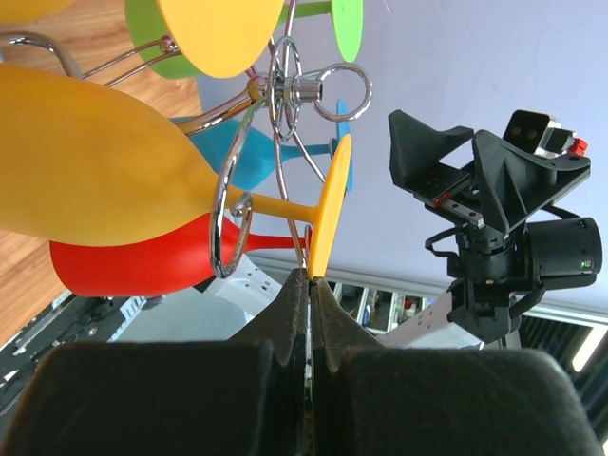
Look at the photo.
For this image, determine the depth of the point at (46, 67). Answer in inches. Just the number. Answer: 15.6
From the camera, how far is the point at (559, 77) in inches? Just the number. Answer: 21.7
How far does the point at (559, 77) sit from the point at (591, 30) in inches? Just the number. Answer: 2.5
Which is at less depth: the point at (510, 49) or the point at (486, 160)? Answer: point at (486, 160)
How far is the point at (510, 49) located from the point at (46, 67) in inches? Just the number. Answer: 24.2
